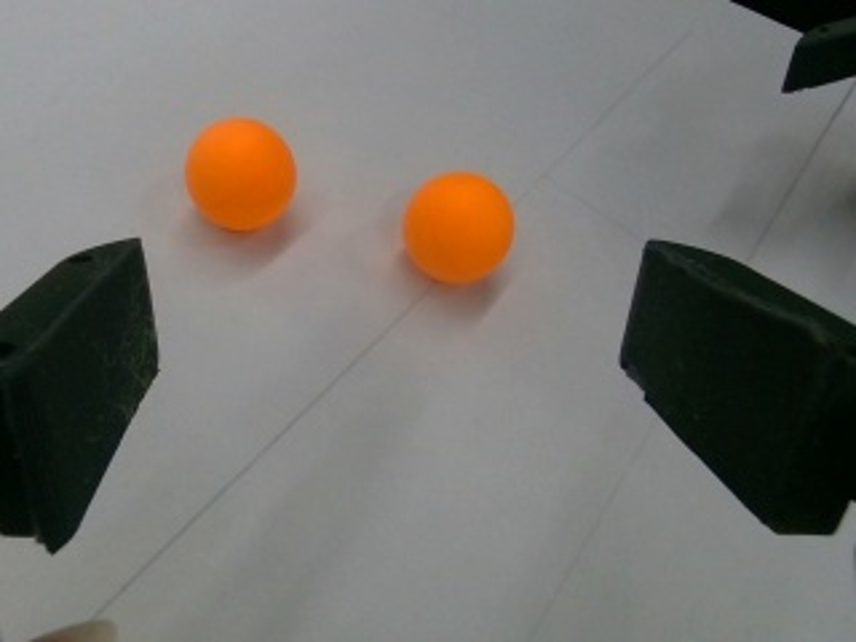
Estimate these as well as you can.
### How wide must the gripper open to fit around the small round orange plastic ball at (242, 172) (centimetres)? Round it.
4

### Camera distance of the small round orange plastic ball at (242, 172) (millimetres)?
195

